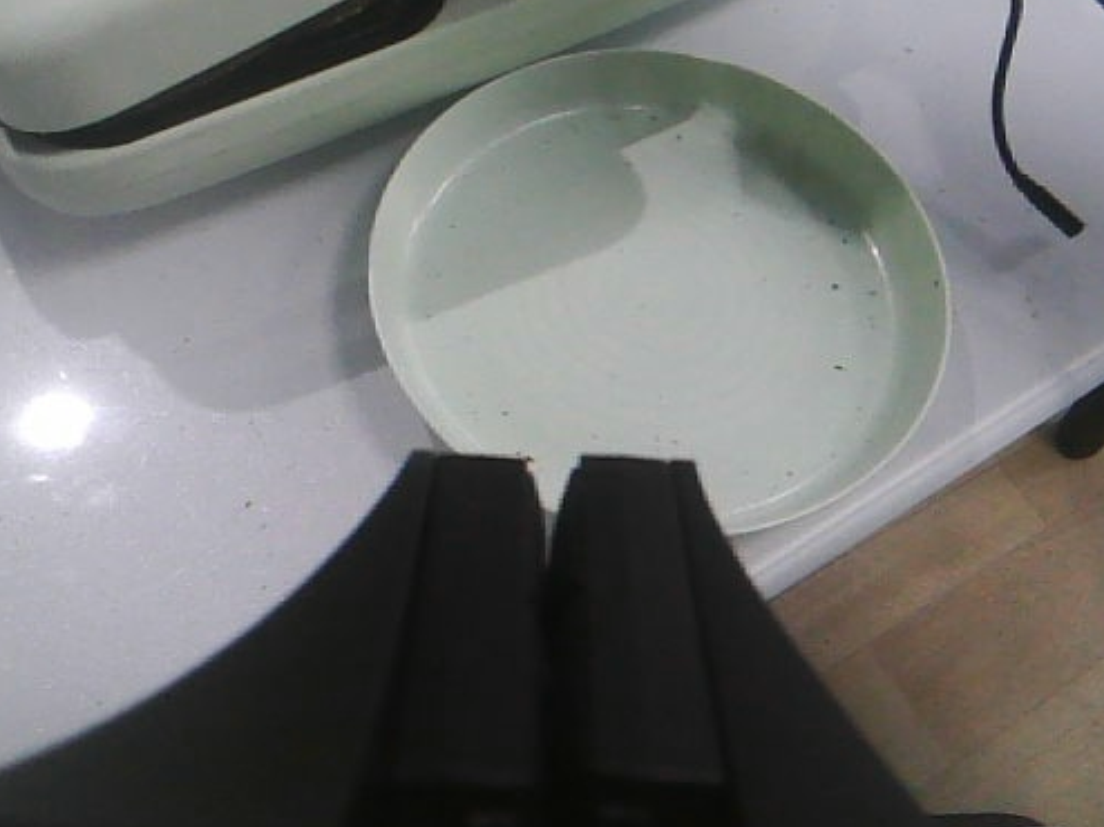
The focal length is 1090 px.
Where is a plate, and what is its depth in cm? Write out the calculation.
Position in the image: (649, 255)
Edge pixels: (372, 251), (946, 323)
Size in the image = √((946 - 372)² + (323 - 251)²) = 578 px
Physical size ≈ 18.3 cm
Depth = focal length · physical size / size in the image = 1090 · 18.3 / 578 = 34.5 cm
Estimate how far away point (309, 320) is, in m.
0.353
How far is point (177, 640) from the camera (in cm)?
29.7
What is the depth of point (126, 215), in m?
0.371
